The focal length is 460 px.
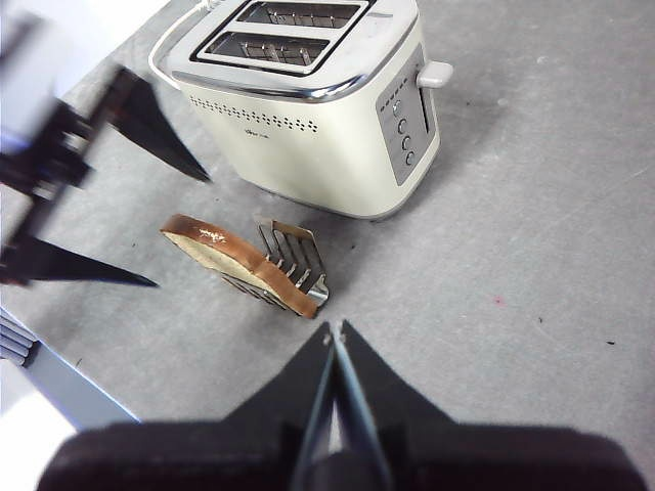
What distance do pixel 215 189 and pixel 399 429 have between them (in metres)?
0.59

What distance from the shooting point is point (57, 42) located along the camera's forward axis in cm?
25.9

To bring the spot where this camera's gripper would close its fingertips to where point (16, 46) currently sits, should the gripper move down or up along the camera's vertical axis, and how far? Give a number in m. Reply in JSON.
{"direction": "up", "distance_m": 0.133}

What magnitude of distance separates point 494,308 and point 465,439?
1.225ft

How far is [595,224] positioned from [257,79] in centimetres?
33.0

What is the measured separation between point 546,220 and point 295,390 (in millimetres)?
411

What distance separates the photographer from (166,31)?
954 millimetres

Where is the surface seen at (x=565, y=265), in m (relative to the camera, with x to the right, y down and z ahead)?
(0.203, 0.019, 0.409)

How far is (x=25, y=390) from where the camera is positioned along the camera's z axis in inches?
20.43

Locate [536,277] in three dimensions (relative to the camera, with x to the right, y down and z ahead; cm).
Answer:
(17.8, 3.0, 41.0)

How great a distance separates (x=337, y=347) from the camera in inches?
4.35

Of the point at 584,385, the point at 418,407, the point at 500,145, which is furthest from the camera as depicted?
the point at 500,145

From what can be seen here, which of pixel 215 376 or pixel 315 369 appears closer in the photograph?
pixel 315 369

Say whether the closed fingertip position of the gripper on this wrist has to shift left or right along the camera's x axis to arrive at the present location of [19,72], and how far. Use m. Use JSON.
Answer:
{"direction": "left", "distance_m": 0.168}

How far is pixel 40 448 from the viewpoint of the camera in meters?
0.47

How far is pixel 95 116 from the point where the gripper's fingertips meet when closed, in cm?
25.3

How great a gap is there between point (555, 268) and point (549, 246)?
2.5cm

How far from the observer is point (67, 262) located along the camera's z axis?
12.13 inches

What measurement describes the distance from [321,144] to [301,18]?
14.6cm

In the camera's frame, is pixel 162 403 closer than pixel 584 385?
No

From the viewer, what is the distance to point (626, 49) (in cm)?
53.8

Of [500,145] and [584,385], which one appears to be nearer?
[584,385]

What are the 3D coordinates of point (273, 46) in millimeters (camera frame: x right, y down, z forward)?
(-59, -188, 441)

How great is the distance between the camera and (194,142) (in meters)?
0.69

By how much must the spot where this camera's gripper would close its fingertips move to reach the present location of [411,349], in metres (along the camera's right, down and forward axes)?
(0.066, 0.063, 0.284)

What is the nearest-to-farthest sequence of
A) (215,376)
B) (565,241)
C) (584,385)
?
(584,385), (565,241), (215,376)

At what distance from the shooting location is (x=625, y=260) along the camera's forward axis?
0.40 m
